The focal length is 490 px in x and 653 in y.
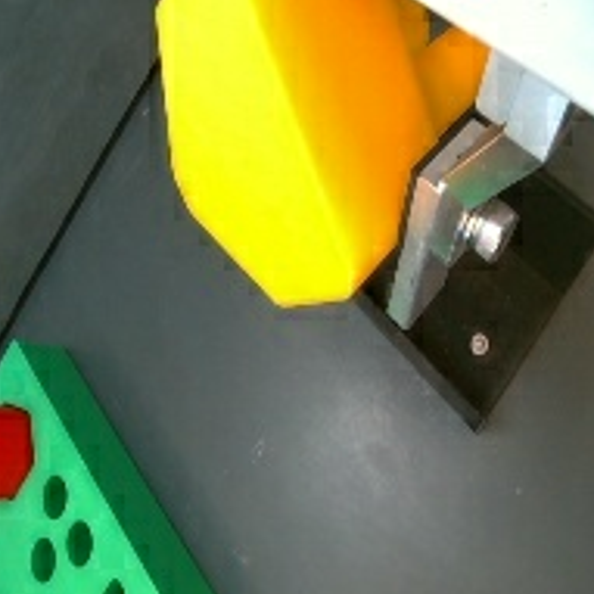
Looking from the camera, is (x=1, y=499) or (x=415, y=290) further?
(x=1, y=499)

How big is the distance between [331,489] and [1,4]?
0.358 metres

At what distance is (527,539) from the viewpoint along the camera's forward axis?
273 mm

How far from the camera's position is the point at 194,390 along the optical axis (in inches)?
14.08

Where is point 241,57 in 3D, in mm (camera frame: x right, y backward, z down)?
(-13, -109, -40)

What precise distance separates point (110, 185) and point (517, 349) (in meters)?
0.328

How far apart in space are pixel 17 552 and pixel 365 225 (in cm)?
33.4

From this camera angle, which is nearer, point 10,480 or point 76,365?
point 10,480

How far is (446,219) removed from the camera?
0.111 m

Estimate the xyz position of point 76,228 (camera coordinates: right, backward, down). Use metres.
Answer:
(-0.192, -0.418, -0.045)

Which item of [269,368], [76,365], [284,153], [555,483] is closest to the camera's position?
[284,153]

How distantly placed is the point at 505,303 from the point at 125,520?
0.847ft

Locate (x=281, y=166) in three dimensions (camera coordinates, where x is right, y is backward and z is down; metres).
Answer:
(-0.004, -0.114, -0.023)

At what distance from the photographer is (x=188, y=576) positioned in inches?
12.65

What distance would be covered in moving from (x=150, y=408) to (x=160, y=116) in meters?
0.181

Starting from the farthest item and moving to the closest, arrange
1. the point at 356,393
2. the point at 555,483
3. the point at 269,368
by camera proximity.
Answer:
the point at 269,368, the point at 356,393, the point at 555,483

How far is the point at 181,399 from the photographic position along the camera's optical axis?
0.360 metres

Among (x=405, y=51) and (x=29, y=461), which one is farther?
(x=29, y=461)

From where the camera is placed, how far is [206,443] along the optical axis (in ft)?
1.143

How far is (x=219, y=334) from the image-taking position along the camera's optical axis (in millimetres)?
357

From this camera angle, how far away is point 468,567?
0.924 ft

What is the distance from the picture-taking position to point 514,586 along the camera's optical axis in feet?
0.893

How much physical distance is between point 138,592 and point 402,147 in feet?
0.876
